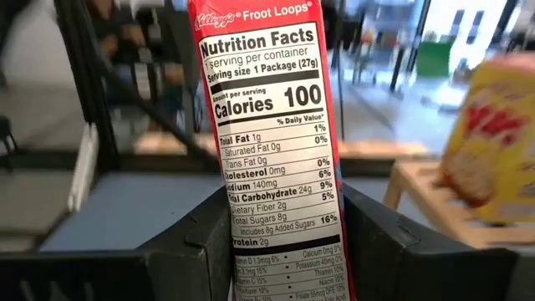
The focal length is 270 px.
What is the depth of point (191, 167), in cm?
59.5
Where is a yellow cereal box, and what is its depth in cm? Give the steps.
Location: (487, 168)
Opposite edges: (487, 62), (487, 221)
Span in the image = 221 - 62 = 159 px
Actual span ~ 13.3 cm
Distance from the camera = focal length * actual span / span in the image = 270 * 13.3 / 159 = 22.6 cm
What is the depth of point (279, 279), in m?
0.082
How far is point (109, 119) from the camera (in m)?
0.545
